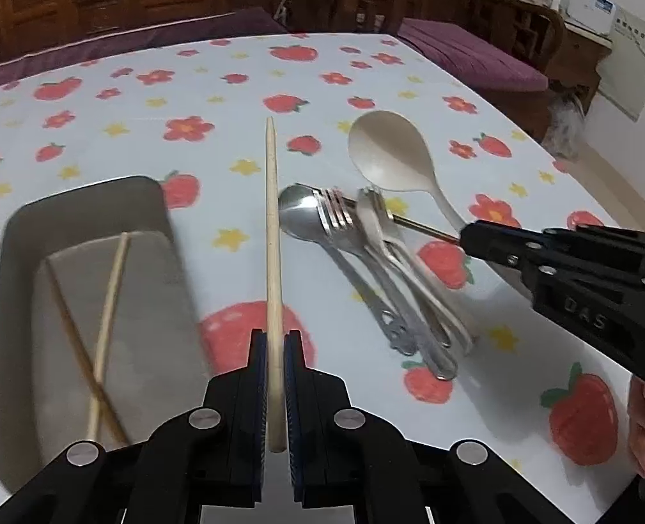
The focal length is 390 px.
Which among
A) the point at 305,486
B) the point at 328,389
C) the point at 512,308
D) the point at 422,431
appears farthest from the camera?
the point at 512,308

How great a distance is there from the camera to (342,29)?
0.755 m

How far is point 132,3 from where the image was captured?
0.931 metres

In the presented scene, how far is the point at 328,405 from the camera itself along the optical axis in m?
0.086

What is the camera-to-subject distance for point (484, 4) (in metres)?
1.208

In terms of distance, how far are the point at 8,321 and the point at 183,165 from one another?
223mm

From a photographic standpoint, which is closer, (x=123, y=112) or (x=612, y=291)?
(x=612, y=291)

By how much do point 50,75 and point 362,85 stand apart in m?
0.512

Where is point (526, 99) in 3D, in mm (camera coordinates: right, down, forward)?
(662, -499, 1051)

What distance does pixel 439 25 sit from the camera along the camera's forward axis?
4.083 ft

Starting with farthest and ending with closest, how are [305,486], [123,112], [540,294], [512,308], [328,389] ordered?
[123,112] → [512,308] → [540,294] → [328,389] → [305,486]

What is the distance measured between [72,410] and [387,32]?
941mm

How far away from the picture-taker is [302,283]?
28.2cm

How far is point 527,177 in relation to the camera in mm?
420

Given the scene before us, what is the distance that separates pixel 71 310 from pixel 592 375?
40.0cm

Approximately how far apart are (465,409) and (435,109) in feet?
1.345

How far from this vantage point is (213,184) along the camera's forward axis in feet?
1.116

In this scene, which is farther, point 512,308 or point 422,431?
point 512,308

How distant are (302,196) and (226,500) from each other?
26.6 cm

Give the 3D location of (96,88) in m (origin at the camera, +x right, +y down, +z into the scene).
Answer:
(-0.317, -0.248, 0.453)

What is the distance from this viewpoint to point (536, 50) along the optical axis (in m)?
1.094

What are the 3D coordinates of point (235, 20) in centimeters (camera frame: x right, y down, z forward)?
(-24.9, -74.0, 102.2)

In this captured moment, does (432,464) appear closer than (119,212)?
Yes
